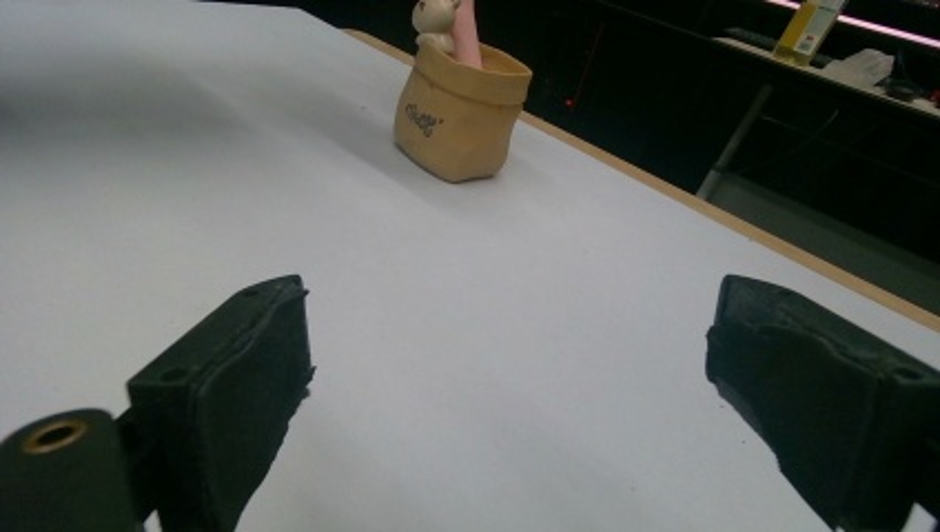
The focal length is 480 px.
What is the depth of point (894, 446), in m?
0.06
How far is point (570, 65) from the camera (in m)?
1.79
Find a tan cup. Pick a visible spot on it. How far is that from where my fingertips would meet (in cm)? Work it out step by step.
Where the fingertips would meet: at (507, 294), depth ≈ 11.2 cm
Tan cup: at (462, 100), depth ≈ 29.5 cm
Forward = object depth - fingertip depth = 29.5 - 11.2 = 18.3 cm
Right of the fingertips ≈ -1.3 cm
Down from the fingertips ≈ -10.8 cm
Distance = sqrt(forward^2 + right^2 + down^2) = sqrt(18.3^2 + (-1.3)^2 + (-10.8)^2) = 21.3 cm
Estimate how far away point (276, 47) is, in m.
0.48
